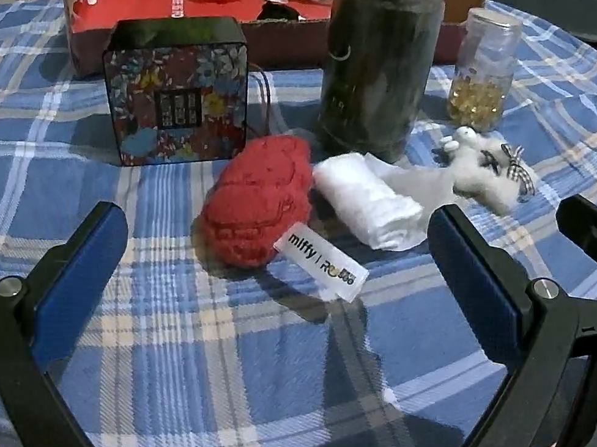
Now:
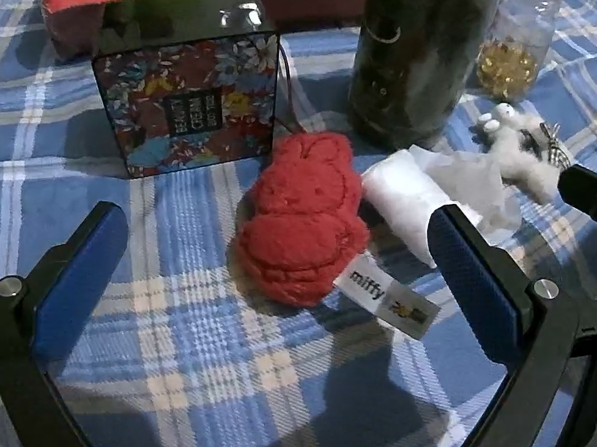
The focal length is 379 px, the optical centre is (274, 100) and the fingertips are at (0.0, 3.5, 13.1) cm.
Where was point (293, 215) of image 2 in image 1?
[246, 184]
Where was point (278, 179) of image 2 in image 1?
[239, 162]
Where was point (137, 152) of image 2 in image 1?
[130, 140]
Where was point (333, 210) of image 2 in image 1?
[280, 185]
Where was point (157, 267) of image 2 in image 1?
[131, 231]
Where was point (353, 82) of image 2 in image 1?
[322, 104]
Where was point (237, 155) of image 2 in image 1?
[214, 155]
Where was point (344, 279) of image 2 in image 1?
[284, 241]
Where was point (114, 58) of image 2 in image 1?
[119, 53]
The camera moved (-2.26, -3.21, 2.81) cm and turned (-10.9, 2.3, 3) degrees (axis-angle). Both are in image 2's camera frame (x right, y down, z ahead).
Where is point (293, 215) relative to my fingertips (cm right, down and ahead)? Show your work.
Same point in image 1: (246, 184)
Lens distortion: small
With the camera's turn undone = (246, 184) rotated by (10.9, -2.3, -3) degrees = (234, 112)
Disparity in y = 112 - 215 = -103 px
Pixels from centre = 112 - 100 = 12 px
Depth = (focal length × move down - pixels from centre × move ahead) / disparity = (379 × (-3.21) - 12 × 2.81) / (-103) = (-1216.59 - 33.72) / (-103) = -1250.31 / (-103) = 12.1 cm
Right of the camera = (x - centre x) × depth / focal length = (293 - 274) × 12.1 / 379 = 0.6 cm
Down from the camera = (y - centre y) × depth / focal length = (215 - 100) × 12.1 / 379 = 3.7 cm
From the fingertips = (right, down, depth) - fingertips = (0.6, 3.7, 12.1) - (0.0, 3.5, 13.1) = (0.6, 0.2, -1.0) cm
If I closed now, would that point be between the fingertips? yes
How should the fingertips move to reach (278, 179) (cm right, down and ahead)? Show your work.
Same point in image 1: (239, 162)
Lens distortion: small
With the camera's turn undone = (239, 162) rotated by (10.9, -2.3, -3) degrees = (226, 92)
Disparity in y = 92 - 179 = -87 px
Pixels from centre = 92 - 100 = -8 px
Depth = (focal length × move down - pixels from centre × move ahead) / disparity = (379 × (-3.21) - (-8) × 2.81) / (-87) = (-1216.59 - (-22.48)) / (-87) = -1194.11 / (-87) = 13.7 cm
Right of the camera = (x - centre x) × depth / focal length = (278 - 274) × 13.7 / 379 = 0.1 cm
Down from the camera = (y - centre y) × depth / focal length = (179 - 100) × 13.7 / 379 = 2.9 cm
From the fingertips = (right, down, depth) - fingertips = (0.1, 2.9, 13.7) - (0.0, 3.5, 13.1) = (0.1, -0.6, 0.6) cm
If I closed now, would that point be between the fingertips? maybe
